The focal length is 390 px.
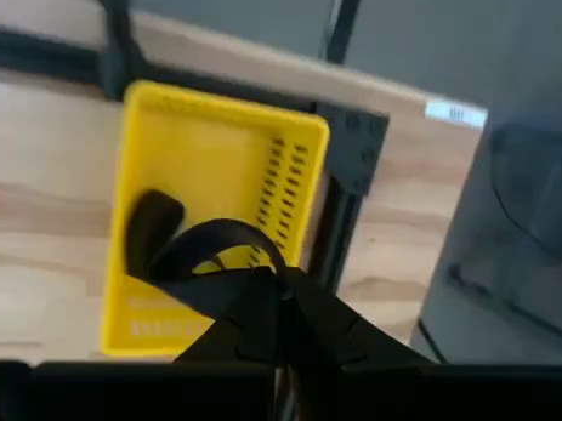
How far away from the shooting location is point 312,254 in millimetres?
324

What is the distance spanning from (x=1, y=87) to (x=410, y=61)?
1.30 meters

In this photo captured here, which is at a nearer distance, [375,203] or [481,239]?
[375,203]

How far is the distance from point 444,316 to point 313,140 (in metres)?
1.72

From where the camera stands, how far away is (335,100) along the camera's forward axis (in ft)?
0.96

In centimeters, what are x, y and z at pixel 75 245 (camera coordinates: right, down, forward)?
(-13.5, 2.3, 24.6)

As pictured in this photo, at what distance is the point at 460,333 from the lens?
182.2 centimetres

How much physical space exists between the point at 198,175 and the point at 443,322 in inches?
68.37

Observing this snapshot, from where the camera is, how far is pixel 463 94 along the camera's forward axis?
1.43 meters

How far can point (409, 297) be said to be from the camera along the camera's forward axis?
0.39m

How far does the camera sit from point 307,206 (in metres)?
0.24

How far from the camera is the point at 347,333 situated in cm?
6.9

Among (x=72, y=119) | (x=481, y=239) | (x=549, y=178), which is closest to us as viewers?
(x=72, y=119)

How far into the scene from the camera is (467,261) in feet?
5.56

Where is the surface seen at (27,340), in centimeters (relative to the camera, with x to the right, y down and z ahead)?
(-17.3, 8.9, 25.0)

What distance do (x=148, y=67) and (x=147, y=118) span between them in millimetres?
35

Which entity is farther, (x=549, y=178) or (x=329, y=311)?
(x=549, y=178)

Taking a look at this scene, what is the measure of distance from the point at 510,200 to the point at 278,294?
67.39 inches

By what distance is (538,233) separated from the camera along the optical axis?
58.96 inches

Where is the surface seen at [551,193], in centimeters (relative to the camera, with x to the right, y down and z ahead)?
(93.2, -5.8, 146.2)

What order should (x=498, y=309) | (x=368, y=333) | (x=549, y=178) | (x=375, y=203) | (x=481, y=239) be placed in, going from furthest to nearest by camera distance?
(x=481, y=239) > (x=498, y=309) > (x=549, y=178) > (x=375, y=203) > (x=368, y=333)

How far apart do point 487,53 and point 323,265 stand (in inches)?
56.00
